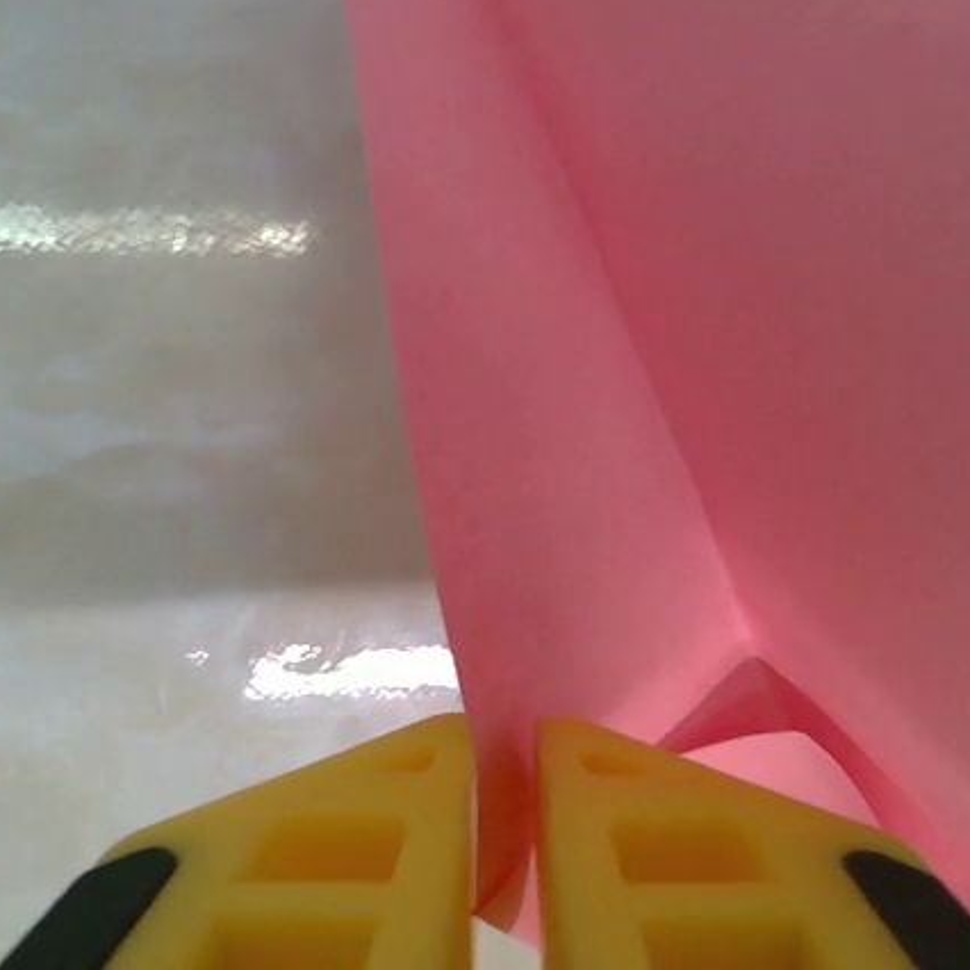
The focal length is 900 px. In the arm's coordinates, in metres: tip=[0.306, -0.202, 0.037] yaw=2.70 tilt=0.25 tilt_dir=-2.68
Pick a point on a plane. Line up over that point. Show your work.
Plane: pixel (886, 285)
Where the gripper would land: (485, 657)
Error right in the picture ~ 0.049 m
Error up in the picture ~ 0.046 m
Picture right, in the arm's axes = (cos(yaw), sin(yaw)) = (cos(2.70), sin(2.70)) = (-0.904, 0.427)
Picture up, in the arm's axes = (-sin(yaw), cos(yaw)) = (-0.427, -0.904)
Move = error right * picture right + error up * picture up = 0.049 * (-0.904, 0.427) + 0.046 * (-0.427, -0.904) = (-0.064, -0.021) m
Target = tip + move = (0.306, -0.202) + (-0.064, -0.021) = (0.242, -0.223) m
Distance to move = sqrt((-0.064)**2 + (-0.021)**2) = 0.067 m
Already lined up (within 0.02 m)? 0.067 >= 0.02, so no
